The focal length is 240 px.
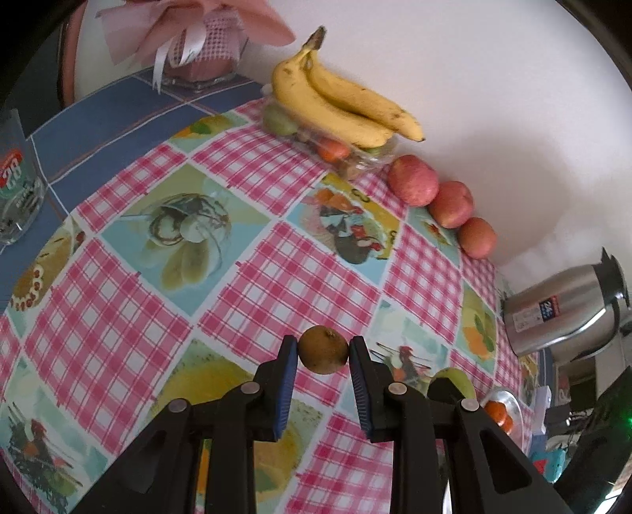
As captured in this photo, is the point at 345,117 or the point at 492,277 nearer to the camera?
the point at 345,117

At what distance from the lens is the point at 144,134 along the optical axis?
19.2cm

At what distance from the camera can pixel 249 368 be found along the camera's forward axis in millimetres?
160

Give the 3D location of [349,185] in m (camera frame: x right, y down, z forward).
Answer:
(0.038, -0.120, 0.296)

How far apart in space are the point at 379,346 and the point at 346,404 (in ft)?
0.206

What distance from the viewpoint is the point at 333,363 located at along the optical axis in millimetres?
114

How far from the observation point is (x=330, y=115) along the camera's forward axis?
232 millimetres

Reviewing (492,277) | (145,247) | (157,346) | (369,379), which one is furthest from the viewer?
(492,277)

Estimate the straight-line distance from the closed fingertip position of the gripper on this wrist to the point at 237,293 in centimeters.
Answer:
8.3

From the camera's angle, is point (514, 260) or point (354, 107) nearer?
point (354, 107)

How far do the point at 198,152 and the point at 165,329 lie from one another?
0.612ft

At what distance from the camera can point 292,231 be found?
223 millimetres

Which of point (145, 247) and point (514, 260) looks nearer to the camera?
point (145, 247)

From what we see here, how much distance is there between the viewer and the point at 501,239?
0.378 meters

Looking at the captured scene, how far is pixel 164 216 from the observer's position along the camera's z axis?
174 millimetres

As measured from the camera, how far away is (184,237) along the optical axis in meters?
0.175

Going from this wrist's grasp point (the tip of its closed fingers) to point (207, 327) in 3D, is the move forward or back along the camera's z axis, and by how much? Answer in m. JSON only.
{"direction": "forward", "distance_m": 0.028}

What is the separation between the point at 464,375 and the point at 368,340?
0.093m

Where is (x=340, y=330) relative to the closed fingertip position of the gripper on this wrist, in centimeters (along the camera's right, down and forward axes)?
(1.8, 1.0, 7.4)

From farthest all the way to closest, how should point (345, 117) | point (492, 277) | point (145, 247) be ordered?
point (492, 277) > point (345, 117) > point (145, 247)

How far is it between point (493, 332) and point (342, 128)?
14.68 inches

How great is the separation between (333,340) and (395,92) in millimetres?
370

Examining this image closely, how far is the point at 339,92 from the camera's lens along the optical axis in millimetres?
240

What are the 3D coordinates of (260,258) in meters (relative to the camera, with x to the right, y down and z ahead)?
(-0.051, -0.017, 0.199)

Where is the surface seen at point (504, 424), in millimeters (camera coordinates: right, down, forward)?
(260, 205, 220)

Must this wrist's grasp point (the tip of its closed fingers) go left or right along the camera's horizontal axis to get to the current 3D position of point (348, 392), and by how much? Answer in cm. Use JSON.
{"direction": "right", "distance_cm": 2.4}

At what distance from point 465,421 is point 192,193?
0.247 meters
